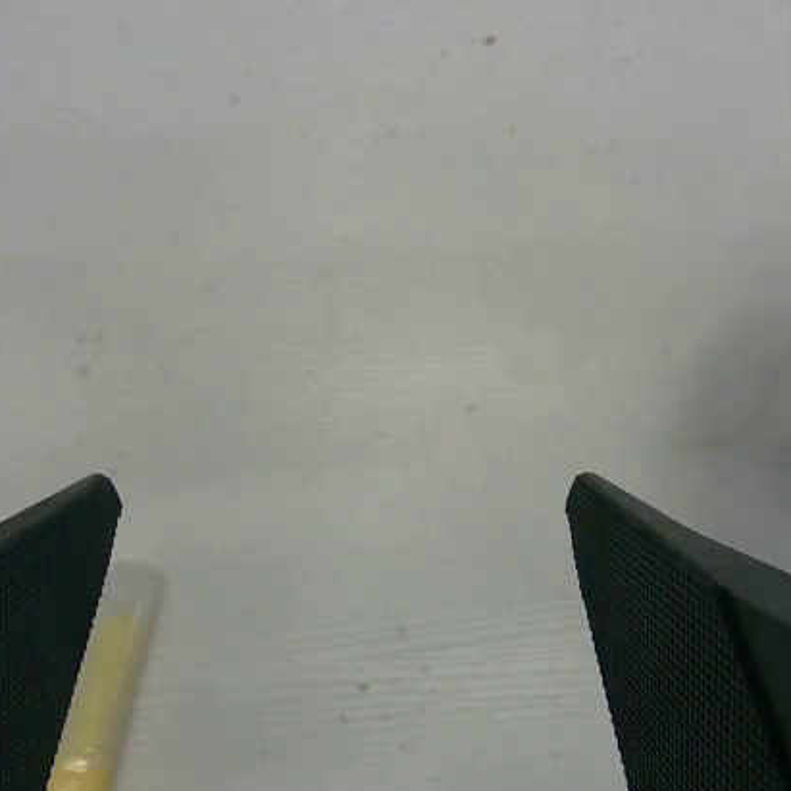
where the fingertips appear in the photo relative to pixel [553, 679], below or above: Above.
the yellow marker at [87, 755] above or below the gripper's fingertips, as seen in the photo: Below.
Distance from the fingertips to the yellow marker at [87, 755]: 8.7in.
